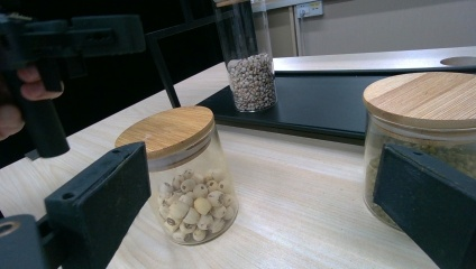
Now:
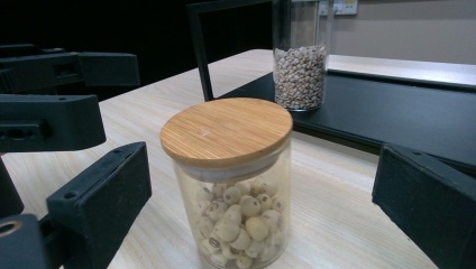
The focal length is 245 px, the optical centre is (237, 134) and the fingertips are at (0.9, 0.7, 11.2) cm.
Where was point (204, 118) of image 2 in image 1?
[150, 125]
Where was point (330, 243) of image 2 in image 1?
[269, 212]
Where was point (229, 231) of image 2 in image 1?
[180, 209]
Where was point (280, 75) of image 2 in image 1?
[233, 83]
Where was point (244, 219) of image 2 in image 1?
[193, 200]
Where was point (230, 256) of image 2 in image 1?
[186, 231]
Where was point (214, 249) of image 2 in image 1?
[173, 227]
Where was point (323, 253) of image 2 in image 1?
[263, 220]
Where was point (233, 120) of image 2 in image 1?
[170, 124]
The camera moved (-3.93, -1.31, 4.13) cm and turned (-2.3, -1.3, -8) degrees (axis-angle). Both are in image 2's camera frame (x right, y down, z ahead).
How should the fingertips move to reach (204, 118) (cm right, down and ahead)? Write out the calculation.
Match in image 1: (150, 125)
Lens distortion: small
Corrected for the turn = (150, 125) rotated by (2.3, 1.3, 8) degrees = (159, 104)
Parallax in x = 159 - 204 = -45 px
Pixels from centre = 159 - 237 = -78 px
Depth = (focal length × move right - pixels from centre × move ahead) / parallax = (245 × (-3.93) - (-78) × 4.13) / (-45) = (-962.85 - (-322.14)) / (-45) = -640.71 / (-45) = 14.2 cm
Right of the camera = (x - centre x) × depth / focal length = (204 - 237) × 14.2 / 245 = -1.9 cm
Down from the camera = (y - centre y) × depth / focal length = (118 - 134) × 14.2 / 245 = -0.9 cm
Offset = (right, down, depth) - fingertips = (-1.9, -0.9, 14.2) - (0.9, 0.7, 11.2) = (-2.8, -1.6, 3.0) cm
Would closing now pinch that exact spot? no
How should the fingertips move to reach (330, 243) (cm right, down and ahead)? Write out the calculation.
Match in image 1: (269, 212)
Lens distortion: small
Corrected for the turn = (269, 212) rotated by (2.3, 1.3, 8) degrees = (264, 206)
Parallax in x = 264 - 330 = -66 px
Pixels from centre = 264 - 237 = 27 px
Depth = (focal length × move right - pixels from centre × move ahead) / parallax = (245 × (-3.93) - 27 × 4.13) / (-66) = (-962.85 - 111.51) / (-66) = -1074.36 / (-66) = 16.3 cm
Right of the camera = (x - centre x) × depth / focal length = (330 - 237) × 16.3 / 245 = 6.2 cm
Down from the camera = (y - centre y) × depth / focal length = (243 - 134) × 16.3 / 245 = 7.3 cm
Offset = (right, down, depth) - fingertips = (6.2, 7.3, 16.3) - (0.9, 0.7, 11.2) = (5.3, 6.6, 5.1) cm
Would closing now pinch that exact spot? no
